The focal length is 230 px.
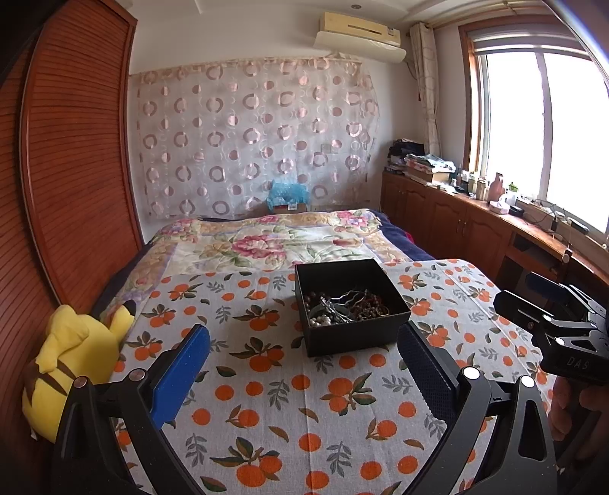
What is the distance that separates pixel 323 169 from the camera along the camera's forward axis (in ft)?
6.824

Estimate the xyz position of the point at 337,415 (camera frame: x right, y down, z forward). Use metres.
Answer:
(0.035, 0.162, 0.201)

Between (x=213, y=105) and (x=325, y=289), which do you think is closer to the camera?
(x=325, y=289)

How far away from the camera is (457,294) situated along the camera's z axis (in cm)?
36.5

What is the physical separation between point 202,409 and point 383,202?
2407mm

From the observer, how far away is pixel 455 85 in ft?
4.343

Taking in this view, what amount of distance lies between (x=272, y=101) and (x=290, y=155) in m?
0.547

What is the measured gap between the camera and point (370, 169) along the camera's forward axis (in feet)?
7.056

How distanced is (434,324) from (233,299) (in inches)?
12.54

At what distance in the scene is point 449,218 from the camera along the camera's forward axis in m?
1.427

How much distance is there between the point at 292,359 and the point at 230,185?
1.990 m

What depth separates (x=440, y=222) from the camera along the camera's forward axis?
1.526 metres

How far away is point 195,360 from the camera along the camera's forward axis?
0.091m

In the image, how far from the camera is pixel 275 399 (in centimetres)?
21.8

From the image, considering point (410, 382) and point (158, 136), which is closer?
point (410, 382)

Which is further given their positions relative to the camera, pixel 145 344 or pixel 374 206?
pixel 374 206

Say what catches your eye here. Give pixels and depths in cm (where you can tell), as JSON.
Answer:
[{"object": "orange-print cloth", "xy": [267, 400], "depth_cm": 21.6}, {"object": "wooden wardrobe", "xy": [69, 171]}, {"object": "black open box", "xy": [350, 335], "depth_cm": 25.6}, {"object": "yellow plush toy", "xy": [76, 362]}, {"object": "floral bedspread", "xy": [274, 240], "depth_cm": 124.4}, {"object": "cluttered wooden counter", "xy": [493, 217], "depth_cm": 103.5}]

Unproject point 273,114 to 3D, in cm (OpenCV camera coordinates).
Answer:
(-27.2, -126.9, 175.7)
